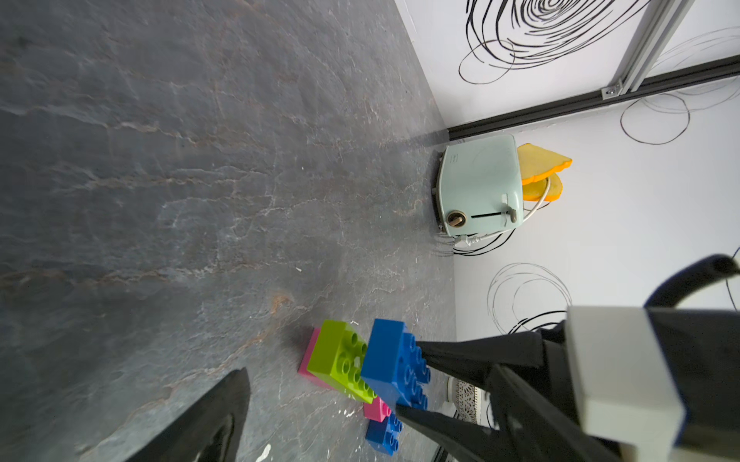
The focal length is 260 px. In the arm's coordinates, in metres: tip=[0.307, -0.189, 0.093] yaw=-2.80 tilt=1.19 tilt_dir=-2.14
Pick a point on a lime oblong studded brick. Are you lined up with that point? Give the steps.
Lime oblong studded brick: pixel (337, 357)
Going straight down, the gripper lands at: (220, 349)
Offset right in the picture: about 0.051 m
Offset up in the picture: about -0.012 m
Picture right, in the arm's axes = (cos(yaw), sin(yaw)) = (cos(-2.80), sin(-2.80)) = (-0.942, -0.335)
Picture up, in the arm's axes = (-sin(yaw), cos(yaw)) = (0.335, -0.942)
Move = offset right * picture right + offset up * picture up = 0.051 * (-0.942, -0.335) + (-0.012) * (0.335, -0.942) = (-0.052, -0.006) m
Target = tip + move = (0.307, -0.189) + (-0.052, -0.006) = (0.255, -0.195) m
Distance to move = sqrt((-0.052)^2 + (-0.006)^2) = 0.052 m
Lined up (within 0.02 m)? 0.052 >= 0.02, so no
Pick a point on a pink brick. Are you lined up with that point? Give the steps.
Pink brick: pixel (376, 411)
Going straight down, the gripper lands at: (220, 349)
Offset right in the picture: about 0.150 m
Offset up in the picture: about -0.086 m
Picture right, in the arm's axes = (cos(yaw), sin(yaw)) = (cos(-2.80), sin(-2.80)) = (-0.942, -0.335)
Picture up, in the arm's axes = (-sin(yaw), cos(yaw)) = (0.335, -0.942)
Move = offset right * picture right + offset up * picture up = 0.150 * (-0.942, -0.335) + (-0.086) * (0.335, -0.942) = (-0.170, 0.031) m
Target = tip + move = (0.307, -0.189) + (-0.170, 0.031) = (0.137, -0.158) m
Distance to move = sqrt((-0.170)^2 + 0.031^2) = 0.173 m
Lined up (within 0.02 m)? 0.173 >= 0.02, so no
